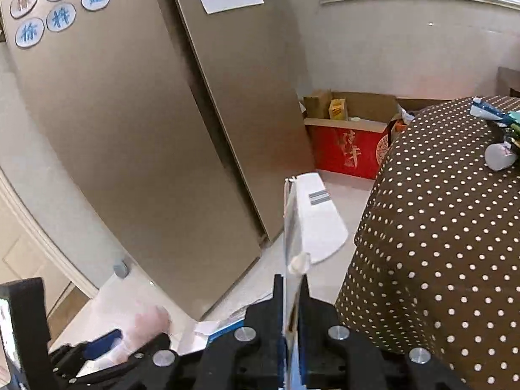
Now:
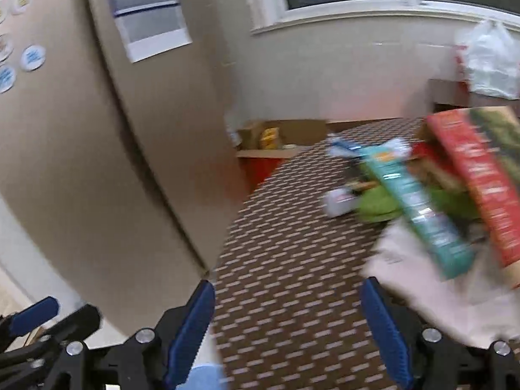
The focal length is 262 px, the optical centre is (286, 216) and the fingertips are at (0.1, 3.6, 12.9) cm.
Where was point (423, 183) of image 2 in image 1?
out of view
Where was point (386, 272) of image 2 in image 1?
out of view
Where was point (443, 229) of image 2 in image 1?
out of view
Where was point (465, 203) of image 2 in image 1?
out of view
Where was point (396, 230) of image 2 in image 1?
out of view
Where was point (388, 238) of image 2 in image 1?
out of view
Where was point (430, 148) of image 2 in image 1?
out of view
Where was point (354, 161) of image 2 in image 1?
[497, 123]
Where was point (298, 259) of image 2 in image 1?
[476, 207]
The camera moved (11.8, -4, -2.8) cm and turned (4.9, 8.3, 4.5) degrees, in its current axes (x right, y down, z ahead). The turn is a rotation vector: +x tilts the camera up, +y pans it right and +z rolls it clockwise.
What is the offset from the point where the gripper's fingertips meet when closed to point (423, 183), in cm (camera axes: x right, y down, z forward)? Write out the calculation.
In image 1: out of view, so can't triangulate
Depth by eye ≈ 20.2 cm
Right of the camera ≈ 11.8 cm
Down from the camera ≈ -2.9 cm
From the fingertips = (right, down, depth) − fingertips = (11.8, -2.9, 20.2) − (0.1, 3.6, 12.9) = (11.7, -6.5, 7.3) cm
Between the fingers? no
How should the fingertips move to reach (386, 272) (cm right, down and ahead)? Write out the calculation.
In image 1: out of view, so can't triangulate
Depth by eye ≈ 15.7 cm
Right of the camera ≈ 6.5 cm
Down from the camera ≈ 3.6 cm
From the fingertips = (right, down, depth) − fingertips = (6.5, 3.6, 15.7) − (0.1, 3.6, 12.9) = (6.4, 0.0, 2.8) cm
Between the fingers? no
